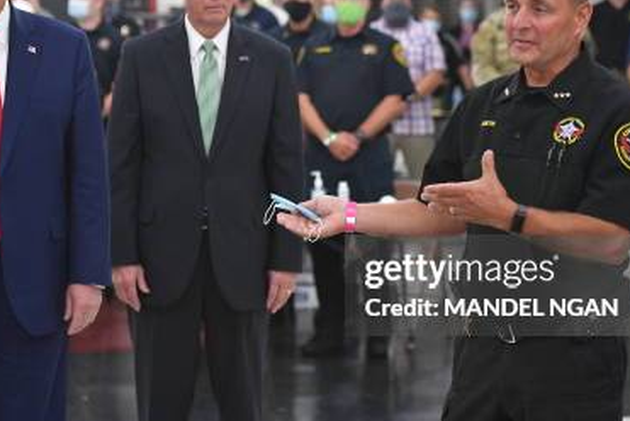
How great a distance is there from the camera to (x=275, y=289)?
4046mm

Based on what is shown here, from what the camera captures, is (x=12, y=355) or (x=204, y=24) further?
(x=204, y=24)

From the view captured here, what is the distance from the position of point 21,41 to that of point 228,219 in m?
0.94

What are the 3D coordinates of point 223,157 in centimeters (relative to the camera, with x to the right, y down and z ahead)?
(-25, -14, 402)

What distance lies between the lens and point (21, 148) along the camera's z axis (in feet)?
10.6

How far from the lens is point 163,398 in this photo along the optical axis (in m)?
4.01

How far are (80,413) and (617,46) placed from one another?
24.8 feet

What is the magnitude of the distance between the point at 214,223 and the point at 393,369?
2530mm

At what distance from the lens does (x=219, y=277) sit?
13.0 ft

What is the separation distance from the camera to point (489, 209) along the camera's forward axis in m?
2.59

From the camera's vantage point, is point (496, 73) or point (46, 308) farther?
point (496, 73)

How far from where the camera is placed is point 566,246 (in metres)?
2.59

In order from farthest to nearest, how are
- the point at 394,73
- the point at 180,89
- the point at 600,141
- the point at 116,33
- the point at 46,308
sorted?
the point at 116,33 > the point at 394,73 > the point at 180,89 > the point at 46,308 > the point at 600,141

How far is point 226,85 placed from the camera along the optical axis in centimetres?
404

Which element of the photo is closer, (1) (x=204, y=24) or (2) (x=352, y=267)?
(2) (x=352, y=267)

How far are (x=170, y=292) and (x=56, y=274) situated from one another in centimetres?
71

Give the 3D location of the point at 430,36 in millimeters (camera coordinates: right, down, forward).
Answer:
(730, -1101, 9451)

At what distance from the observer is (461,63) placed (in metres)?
12.9

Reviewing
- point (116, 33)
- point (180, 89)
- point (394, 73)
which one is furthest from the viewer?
point (116, 33)

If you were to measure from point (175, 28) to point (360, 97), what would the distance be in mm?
2865

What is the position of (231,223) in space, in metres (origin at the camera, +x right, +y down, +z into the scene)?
(-0.22, 0.03, 4.00)

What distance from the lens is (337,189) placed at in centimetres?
686

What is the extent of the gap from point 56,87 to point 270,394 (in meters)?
2.98
